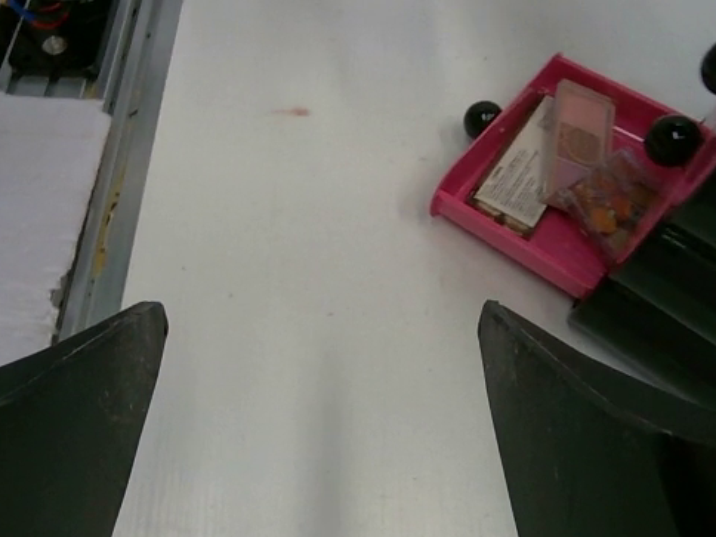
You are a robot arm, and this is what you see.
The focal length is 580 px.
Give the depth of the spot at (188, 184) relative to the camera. 41.3 centimeters.
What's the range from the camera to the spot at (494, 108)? 42.2 centimeters.
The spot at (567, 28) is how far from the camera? 51.5 centimeters.
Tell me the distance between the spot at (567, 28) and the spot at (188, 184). 36.1 centimeters.
